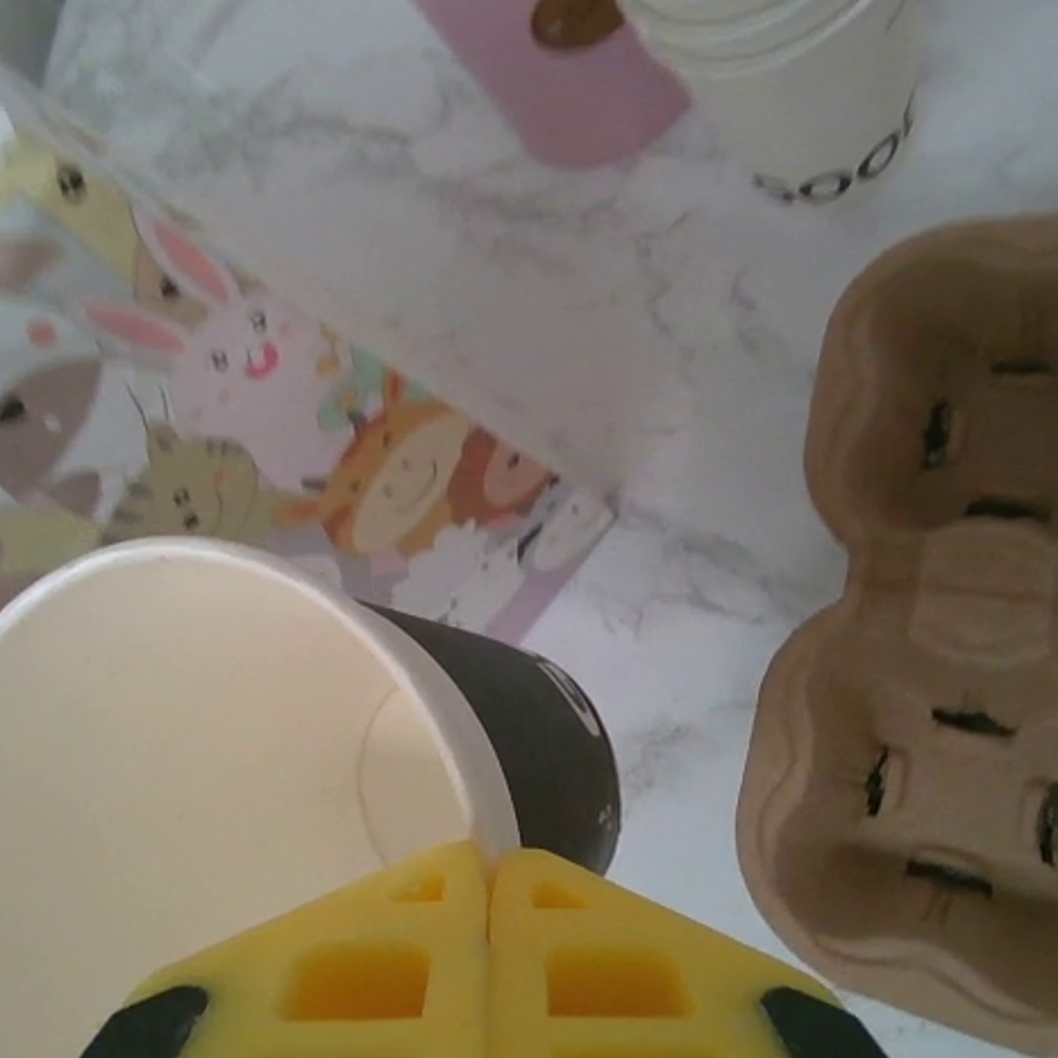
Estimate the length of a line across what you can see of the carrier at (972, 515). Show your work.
Physical span ≈ 21.3 cm
Edge pixels: (972, 223), (972, 1036)
Span in the image = 1036 - 223 = 813 px
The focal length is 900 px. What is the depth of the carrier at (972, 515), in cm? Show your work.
Distance = focal length × physical span / span in the image = 900 × 21.3 / 813 = 23.6 cm
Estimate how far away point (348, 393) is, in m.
0.243
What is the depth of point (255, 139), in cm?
55.9
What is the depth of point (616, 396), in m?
0.392
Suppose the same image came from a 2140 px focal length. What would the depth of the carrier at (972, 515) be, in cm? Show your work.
Distance = focal length × physical span / span in the image = 2140 × 21.3 / 813 = 56.1 cm
